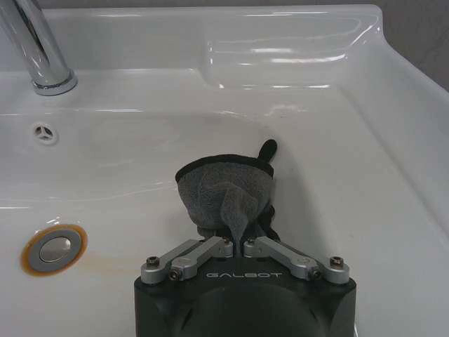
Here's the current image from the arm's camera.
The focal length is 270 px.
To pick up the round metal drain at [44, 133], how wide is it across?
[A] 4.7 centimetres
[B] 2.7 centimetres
B
